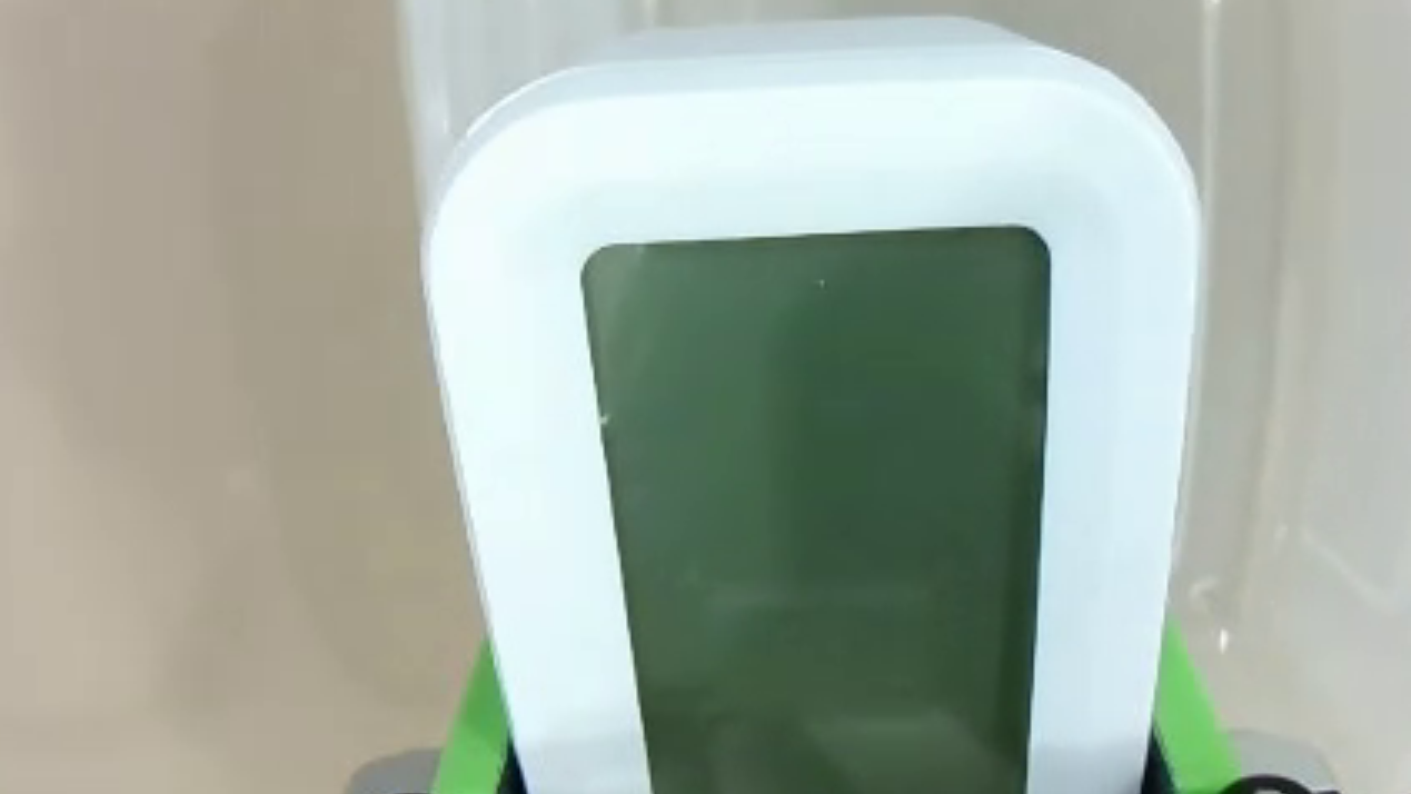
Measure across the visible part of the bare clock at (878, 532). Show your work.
Real span: about 6.1 cm
Opposite edges: (476, 539), (1173, 528)
Span in pixels = sqrt((1173 - 476)^2 + (539 - 528)^2) = 697 px
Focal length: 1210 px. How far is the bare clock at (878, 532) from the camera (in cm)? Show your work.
Distance from the camera = focal length * real span / span in pixels = 1210 * 6.1 / 697 = 10.6 cm
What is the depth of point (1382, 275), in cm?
28.1
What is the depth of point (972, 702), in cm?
10.7
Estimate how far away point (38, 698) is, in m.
0.37
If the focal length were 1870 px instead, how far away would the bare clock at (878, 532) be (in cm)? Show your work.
Distance from the camera = focal length * real span / span in pixels = 1870 * 6.1 / 697 = 16.4 cm
